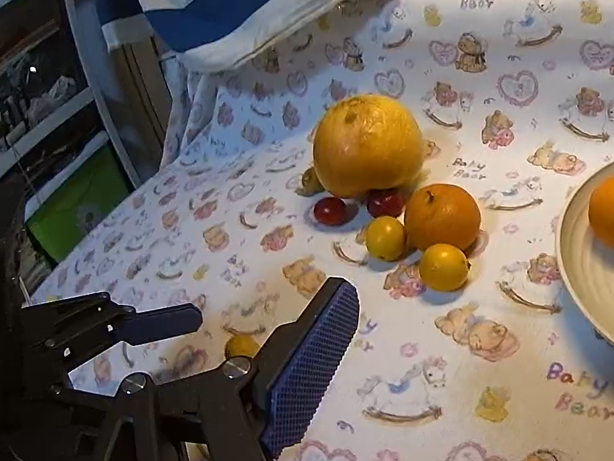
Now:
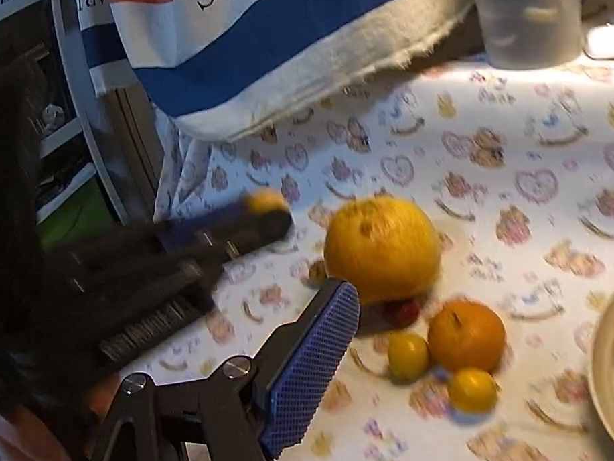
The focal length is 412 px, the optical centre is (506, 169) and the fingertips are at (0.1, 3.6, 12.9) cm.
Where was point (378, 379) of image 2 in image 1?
[357, 266]
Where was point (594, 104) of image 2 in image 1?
[567, 2]
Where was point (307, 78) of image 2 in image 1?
out of view
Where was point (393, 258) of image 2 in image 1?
[375, 146]
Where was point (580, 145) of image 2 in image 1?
[556, 44]
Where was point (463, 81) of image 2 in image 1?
out of view
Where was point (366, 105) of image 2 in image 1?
[360, 23]
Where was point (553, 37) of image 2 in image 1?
out of view
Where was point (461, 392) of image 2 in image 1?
[431, 267]
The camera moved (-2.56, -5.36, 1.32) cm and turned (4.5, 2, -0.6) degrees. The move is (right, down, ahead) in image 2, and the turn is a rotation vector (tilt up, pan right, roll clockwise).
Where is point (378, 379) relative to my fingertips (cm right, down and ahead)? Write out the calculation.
In image 1: (357, 266)
Lens distortion: too large to triangulate
Depth ≈ 23.6 cm
Right of the camera ≈ -8.4 cm
Down from the camera ≈ 13.8 cm
From the fingertips = (right, down, depth) − fingertips = (-8.4, 13.8, 23.6) − (0.1, 3.6, 12.9) = (-8.5, 10.2, 10.7) cm
Between the fingers? no
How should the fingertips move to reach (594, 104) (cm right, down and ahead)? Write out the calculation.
In image 1: (567, 2)
Lens distortion: too large to triangulate
Depth ≈ 27.8 cm
Right of the camera ≈ 6.1 cm
Down from the camera ≈ -4.5 cm
From the fingertips = (right, down, depth) − fingertips = (6.1, -4.5, 27.8) − (0.1, 3.6, 12.9) = (6.0, -8.1, 14.9) cm
Between the fingers? no
